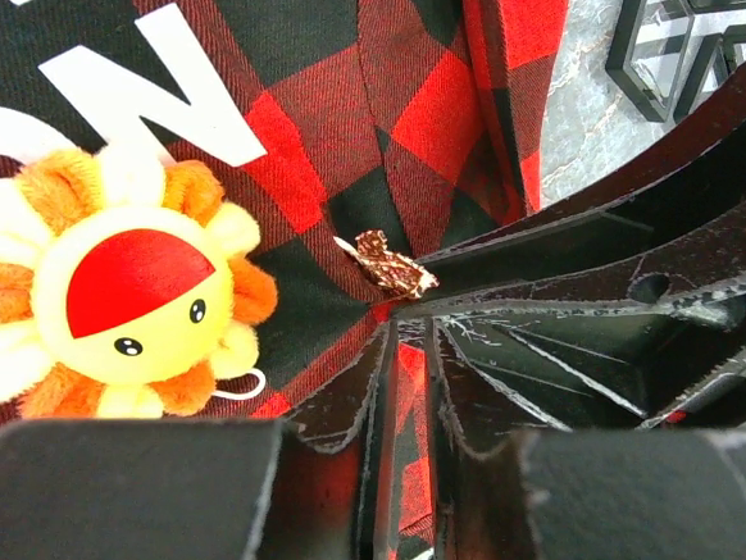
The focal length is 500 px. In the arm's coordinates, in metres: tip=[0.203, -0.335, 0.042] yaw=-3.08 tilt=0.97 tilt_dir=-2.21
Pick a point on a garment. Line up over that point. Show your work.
Garment: at (355, 96)
Spot straight below the gripper: (410, 334)
Offset right in the picture ≈ 0.000 m
Offset up in the picture ≈ 0.070 m
Picture right, in the arm's axes = (cos(yaw), sin(yaw)) = (cos(-3.08), sin(-3.08)) = (-0.998, -0.062)
Picture up, in the arm's axes = (-sin(yaw), cos(yaw)) = (0.062, -0.998)
Move = offset right × picture right + offset up × picture up = 0.000 × (-0.998, -0.062) + 0.070 × (0.062, -0.998) = (0.004, -0.070) m
Goal = tip + move = (0.203, -0.335) + (0.004, -0.070) = (0.207, -0.405) m
Length of the move = √(0.004² + (-0.070)²) = 0.070 m
Lined up before moving (within 0.02 m)? 0.070 ≥ 0.02, so no
